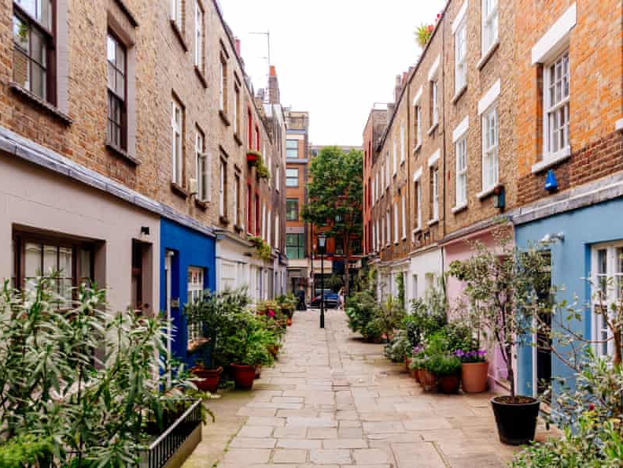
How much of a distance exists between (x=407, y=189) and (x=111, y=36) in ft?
44.1

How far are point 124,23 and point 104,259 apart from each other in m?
3.30

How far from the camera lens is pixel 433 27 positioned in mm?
15672

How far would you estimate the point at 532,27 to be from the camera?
8053mm

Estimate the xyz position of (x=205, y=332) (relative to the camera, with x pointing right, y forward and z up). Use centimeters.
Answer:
(-198, 1019, -185)

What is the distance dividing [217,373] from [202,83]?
6471 mm

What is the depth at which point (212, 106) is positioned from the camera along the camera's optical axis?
13380mm

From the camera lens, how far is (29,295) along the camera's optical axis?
137 inches

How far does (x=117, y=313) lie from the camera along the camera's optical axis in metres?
3.69

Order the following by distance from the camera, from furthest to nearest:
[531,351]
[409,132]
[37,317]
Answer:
[409,132] → [531,351] → [37,317]

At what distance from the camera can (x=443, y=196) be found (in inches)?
543

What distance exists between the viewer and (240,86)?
1758 cm

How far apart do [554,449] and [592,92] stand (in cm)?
425

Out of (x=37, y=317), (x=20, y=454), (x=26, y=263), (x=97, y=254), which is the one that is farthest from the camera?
(x=97, y=254)

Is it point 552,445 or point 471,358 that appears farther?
point 471,358

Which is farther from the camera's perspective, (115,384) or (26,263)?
(26,263)

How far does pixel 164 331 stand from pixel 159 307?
494mm

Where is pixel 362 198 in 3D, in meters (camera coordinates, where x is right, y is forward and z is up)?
(4.08, 43.99, 2.88)

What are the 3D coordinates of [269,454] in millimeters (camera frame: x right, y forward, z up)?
(-492, 6381, -2570)

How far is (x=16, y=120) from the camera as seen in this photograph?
469 centimetres

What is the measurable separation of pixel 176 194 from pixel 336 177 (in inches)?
1337

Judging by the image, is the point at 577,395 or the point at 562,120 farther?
the point at 562,120

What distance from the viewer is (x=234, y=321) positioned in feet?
32.5
